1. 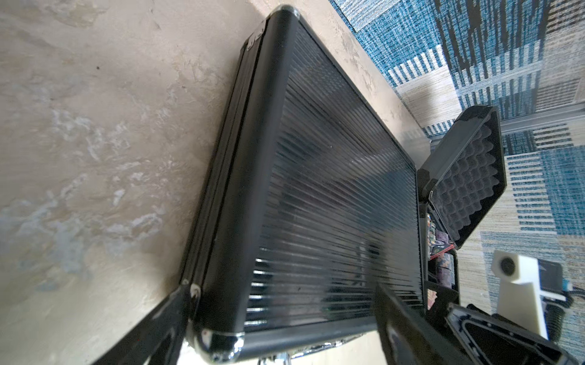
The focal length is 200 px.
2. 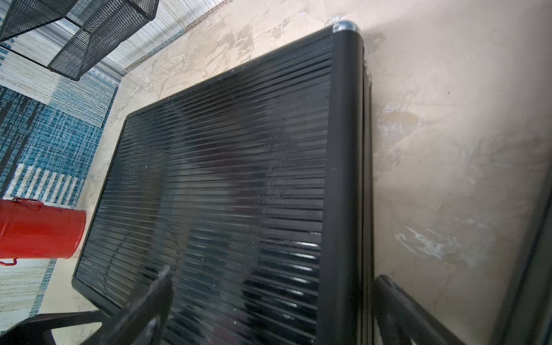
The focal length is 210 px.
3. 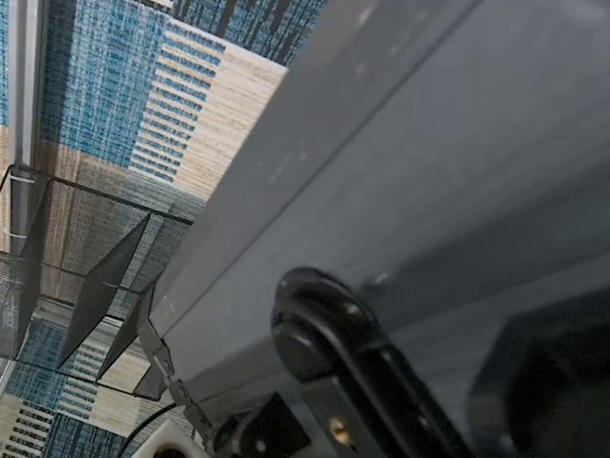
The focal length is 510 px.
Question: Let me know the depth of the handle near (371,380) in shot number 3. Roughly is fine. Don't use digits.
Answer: four inches

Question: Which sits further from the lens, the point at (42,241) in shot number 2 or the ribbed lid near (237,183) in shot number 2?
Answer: the point at (42,241) in shot number 2

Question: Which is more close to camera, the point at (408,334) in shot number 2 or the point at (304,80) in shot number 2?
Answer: the point at (408,334) in shot number 2

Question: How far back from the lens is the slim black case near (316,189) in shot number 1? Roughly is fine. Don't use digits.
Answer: six inches

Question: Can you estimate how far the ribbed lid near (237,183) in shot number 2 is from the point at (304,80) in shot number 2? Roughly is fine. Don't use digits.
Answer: three inches

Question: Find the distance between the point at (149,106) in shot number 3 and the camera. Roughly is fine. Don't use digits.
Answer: twenty-two inches

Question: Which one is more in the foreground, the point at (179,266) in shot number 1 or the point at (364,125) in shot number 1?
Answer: the point at (179,266) in shot number 1

